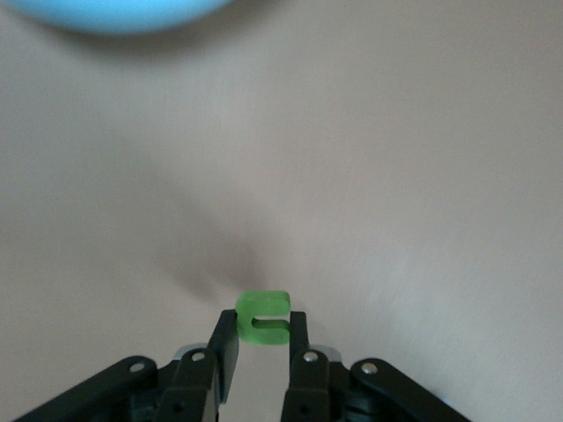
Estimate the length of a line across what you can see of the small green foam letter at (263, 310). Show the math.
Actual size: about 2.3 cm
Opposite edges: (263, 291), (263, 344)
Apparent size = 344 - 291 = 53 px
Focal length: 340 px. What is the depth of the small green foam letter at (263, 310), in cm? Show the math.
Depth = focal length * actual size / apparent size = 340 * 2.3 / 53 = 14.8 cm
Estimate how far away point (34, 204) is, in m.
0.180
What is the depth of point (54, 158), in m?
0.178
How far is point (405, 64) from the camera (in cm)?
18.6
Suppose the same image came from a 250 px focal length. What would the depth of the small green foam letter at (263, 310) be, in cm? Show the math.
Depth = focal length * actual size / apparent size = 250 * 2.3 / 53 = 10.8 cm
